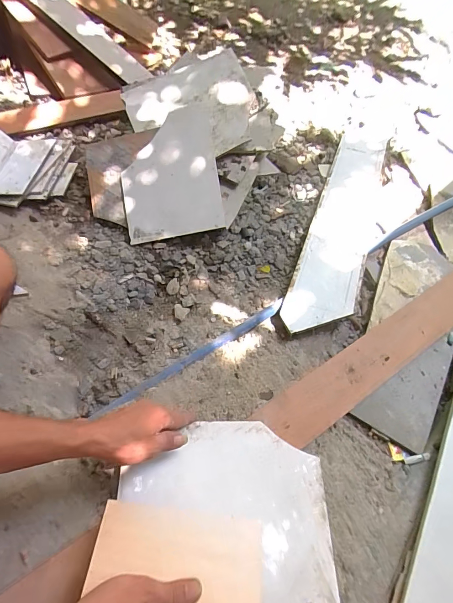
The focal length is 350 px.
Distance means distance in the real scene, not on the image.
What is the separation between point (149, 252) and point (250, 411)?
0.418 meters

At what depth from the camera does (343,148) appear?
103.9 centimetres

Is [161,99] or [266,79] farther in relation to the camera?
[266,79]

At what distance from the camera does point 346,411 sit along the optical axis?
596 millimetres

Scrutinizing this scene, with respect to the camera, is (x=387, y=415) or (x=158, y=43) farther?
(x=158, y=43)

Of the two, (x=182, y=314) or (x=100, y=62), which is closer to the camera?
(x=182, y=314)

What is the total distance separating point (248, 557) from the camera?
0.429m

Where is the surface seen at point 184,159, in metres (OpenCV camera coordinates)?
(-0.096, -0.323, 0.802)

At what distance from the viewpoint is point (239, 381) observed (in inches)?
25.19

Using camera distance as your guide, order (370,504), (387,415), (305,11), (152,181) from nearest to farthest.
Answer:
(370,504) → (387,415) → (152,181) → (305,11)

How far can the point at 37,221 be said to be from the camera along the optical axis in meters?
0.816

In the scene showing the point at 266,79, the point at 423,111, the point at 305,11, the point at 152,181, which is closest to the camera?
the point at 152,181

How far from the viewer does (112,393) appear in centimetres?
63.0

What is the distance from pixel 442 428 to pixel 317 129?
90.5cm

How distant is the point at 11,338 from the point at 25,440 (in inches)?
14.42

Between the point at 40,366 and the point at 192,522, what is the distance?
1.271ft

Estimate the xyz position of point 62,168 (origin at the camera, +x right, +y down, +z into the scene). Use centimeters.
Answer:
(-40.4, -32.8, 87.0)

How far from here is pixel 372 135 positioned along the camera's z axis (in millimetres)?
1084

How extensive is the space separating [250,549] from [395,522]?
25.1 cm

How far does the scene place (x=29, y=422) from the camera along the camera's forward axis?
0.374 metres

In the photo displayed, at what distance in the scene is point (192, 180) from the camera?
794mm

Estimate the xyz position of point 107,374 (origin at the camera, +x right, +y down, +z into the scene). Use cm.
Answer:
(-21.8, 13.5, 65.0)

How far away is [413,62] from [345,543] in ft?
5.391
